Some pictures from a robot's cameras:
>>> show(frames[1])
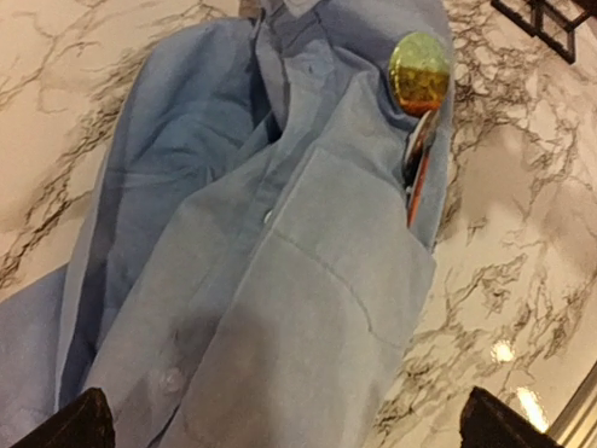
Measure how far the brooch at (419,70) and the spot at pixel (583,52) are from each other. 45.2 centimeters
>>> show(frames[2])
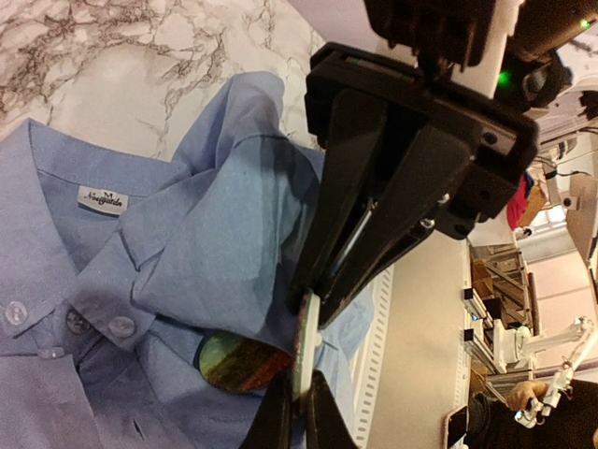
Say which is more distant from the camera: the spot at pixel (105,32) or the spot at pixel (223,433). The spot at pixel (105,32)
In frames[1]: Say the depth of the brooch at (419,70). 18.9 centimeters
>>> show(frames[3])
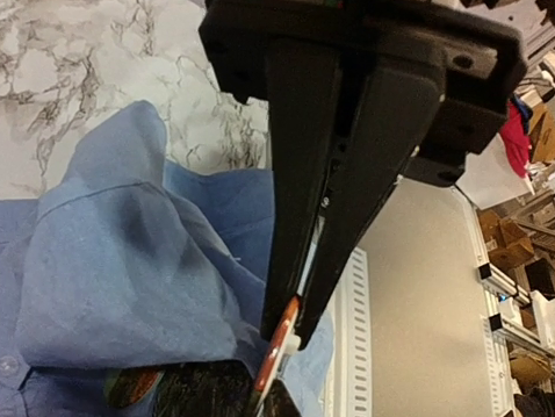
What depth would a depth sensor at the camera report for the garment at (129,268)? 12.0 centimeters
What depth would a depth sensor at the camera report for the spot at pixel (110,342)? 10.9 centimeters
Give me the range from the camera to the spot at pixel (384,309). 45.6 centimeters
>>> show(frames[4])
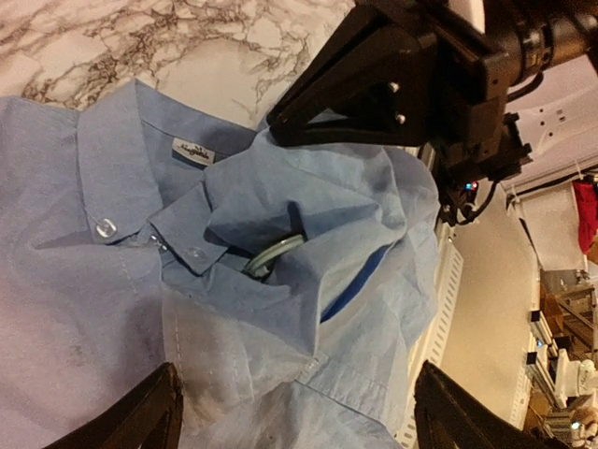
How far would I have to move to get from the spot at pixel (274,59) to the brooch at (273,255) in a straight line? 24.4 centimeters
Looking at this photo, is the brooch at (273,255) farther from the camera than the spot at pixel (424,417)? Yes
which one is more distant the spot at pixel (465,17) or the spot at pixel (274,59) The spot at pixel (274,59)
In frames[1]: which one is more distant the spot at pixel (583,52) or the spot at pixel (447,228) The spot at pixel (583,52)
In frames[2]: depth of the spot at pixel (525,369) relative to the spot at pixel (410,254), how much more 144.6 centimeters
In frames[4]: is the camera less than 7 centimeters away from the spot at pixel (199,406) No
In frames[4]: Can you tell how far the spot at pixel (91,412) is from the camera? 9.5 centimeters
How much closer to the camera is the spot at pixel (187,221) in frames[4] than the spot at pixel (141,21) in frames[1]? 10.0 centimeters
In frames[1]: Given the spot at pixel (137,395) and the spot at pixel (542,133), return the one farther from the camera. The spot at pixel (542,133)
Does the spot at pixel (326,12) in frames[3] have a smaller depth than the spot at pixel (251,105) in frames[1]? Yes
